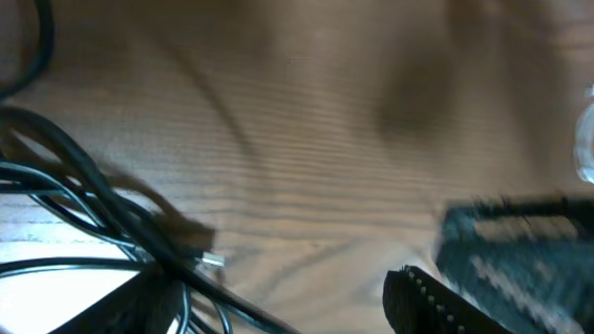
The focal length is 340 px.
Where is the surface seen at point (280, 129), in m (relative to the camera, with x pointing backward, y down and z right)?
(-0.206, -0.023, -0.010)

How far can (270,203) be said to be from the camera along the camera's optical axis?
21.2 centimetres

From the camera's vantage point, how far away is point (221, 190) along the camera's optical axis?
194mm

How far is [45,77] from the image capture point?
0.467 feet

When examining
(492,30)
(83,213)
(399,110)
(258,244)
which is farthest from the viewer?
(492,30)

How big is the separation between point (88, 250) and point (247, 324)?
0.11 meters

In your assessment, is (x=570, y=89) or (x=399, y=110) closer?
(x=399, y=110)

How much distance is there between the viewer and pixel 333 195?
0.774ft

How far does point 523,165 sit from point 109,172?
1.249 feet

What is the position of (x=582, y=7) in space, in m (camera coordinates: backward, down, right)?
(-0.366, -0.167, 0.301)

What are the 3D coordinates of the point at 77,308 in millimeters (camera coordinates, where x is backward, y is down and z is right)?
(-165, 71, -110)

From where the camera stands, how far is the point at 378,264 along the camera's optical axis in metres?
0.27

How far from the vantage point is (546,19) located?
33.5 centimetres

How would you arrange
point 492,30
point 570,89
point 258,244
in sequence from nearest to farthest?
point 258,244
point 492,30
point 570,89

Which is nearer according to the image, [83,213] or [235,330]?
[83,213]

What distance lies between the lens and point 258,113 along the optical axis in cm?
19.7

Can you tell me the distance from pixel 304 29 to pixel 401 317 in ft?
0.54

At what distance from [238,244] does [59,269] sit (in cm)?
9.2

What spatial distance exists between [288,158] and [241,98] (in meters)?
0.05

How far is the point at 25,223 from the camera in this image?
148 mm

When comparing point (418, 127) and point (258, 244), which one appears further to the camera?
point (418, 127)

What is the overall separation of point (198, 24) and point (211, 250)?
4.87 inches

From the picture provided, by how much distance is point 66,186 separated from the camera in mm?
152
